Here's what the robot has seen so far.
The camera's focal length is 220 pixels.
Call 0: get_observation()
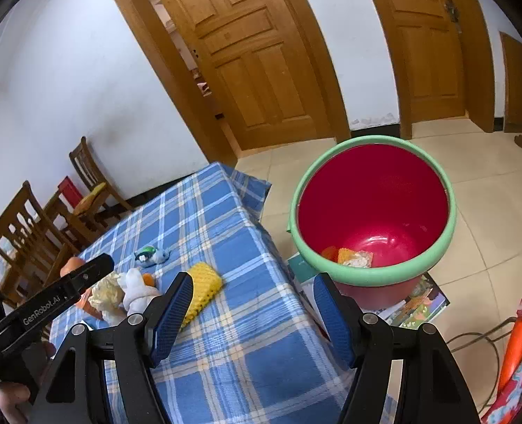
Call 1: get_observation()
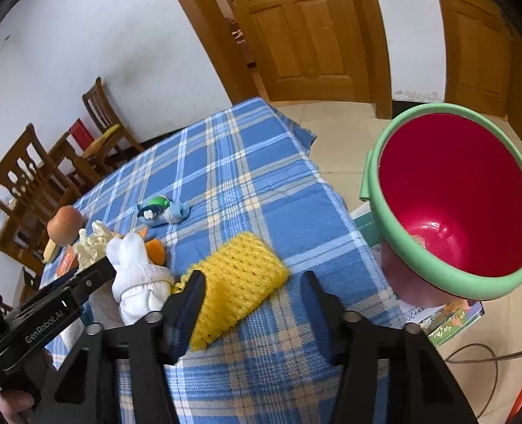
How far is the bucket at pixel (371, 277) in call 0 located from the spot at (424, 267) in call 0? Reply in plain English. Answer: Estimated: 6 centimeters.
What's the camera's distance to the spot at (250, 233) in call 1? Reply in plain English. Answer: Around 16 centimeters.
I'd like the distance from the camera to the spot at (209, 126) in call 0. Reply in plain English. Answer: The camera is 140 centimeters from the spot at (209, 126) in call 0.
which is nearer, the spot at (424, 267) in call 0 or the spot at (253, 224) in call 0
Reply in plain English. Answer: Looks like the spot at (424, 267) in call 0.
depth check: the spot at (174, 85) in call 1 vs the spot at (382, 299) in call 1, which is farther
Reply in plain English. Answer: The farther one is the spot at (174, 85) in call 1.
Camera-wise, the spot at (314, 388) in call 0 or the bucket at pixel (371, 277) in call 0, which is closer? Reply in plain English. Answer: the spot at (314, 388) in call 0
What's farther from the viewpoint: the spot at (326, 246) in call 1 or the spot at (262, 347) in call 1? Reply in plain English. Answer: The spot at (326, 246) in call 1 is more distant.
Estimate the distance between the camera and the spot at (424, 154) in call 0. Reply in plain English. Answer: The depth is 24 centimeters.
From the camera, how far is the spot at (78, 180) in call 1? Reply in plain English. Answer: 169 centimeters or so.
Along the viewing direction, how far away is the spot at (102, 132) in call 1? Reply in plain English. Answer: That's 150 centimeters.
